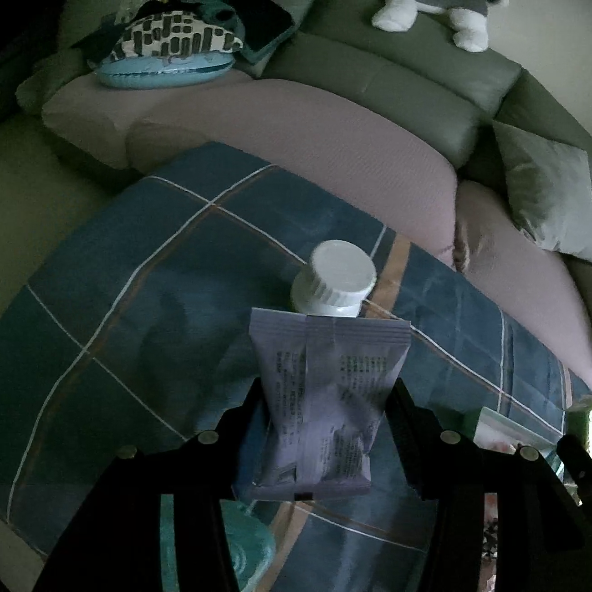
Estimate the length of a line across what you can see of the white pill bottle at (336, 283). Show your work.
Real span ~ 4.7 cm
Edges: (305, 266), (363, 299)
Apparent span = sqrt((363 - 305)**2 + (299 - 266)**2) = 67 px
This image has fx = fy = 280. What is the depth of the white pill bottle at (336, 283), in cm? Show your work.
Distance from the camera = focal length * real span / apparent span = 280 * 4.7 / 67 = 19.6 cm
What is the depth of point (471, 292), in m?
0.385
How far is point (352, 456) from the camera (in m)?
0.110
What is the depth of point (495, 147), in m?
0.655
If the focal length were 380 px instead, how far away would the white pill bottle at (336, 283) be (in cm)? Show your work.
Distance from the camera = focal length * real span / apparent span = 380 * 4.7 / 67 = 26.7 cm
